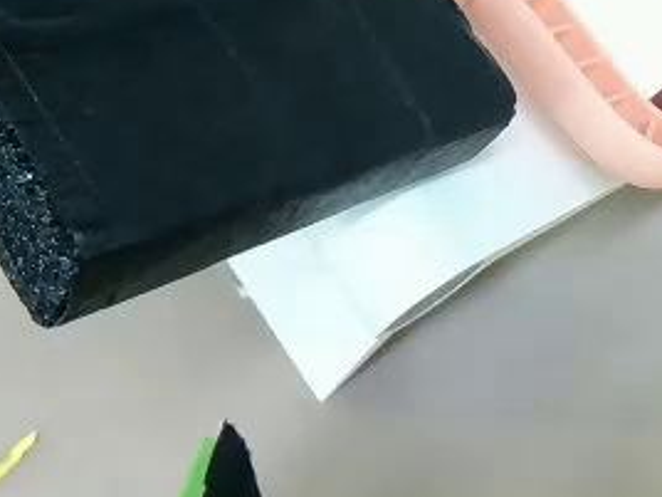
### Compare the surface at (502,174) with the surface at (268,186): which one is closer to the camera?
the surface at (268,186)

### As seen in the photo, which lies farther from the camera: the surface at (191,241) or the surface at (534,184)?
the surface at (534,184)

### The surface at (603,152) or the surface at (396,134), which one's closer?
the surface at (396,134)

### If I'm looking through this camera, how far away is the surface at (589,436)? In cm, please.
23.1 cm

